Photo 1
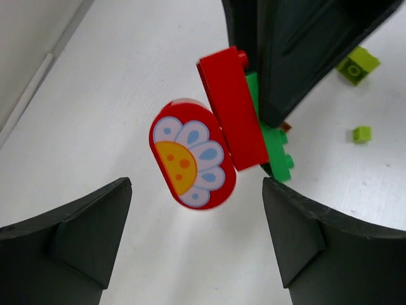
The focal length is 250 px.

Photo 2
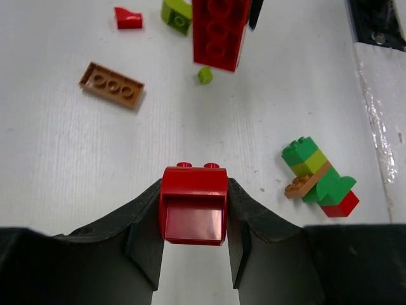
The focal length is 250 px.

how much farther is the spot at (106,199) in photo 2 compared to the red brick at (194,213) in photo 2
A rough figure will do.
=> approximately 14cm
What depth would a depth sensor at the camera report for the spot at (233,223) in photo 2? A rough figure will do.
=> approximately 9cm
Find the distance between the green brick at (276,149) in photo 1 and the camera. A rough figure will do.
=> approximately 14cm
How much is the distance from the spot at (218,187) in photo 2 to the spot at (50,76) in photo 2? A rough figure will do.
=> approximately 26cm
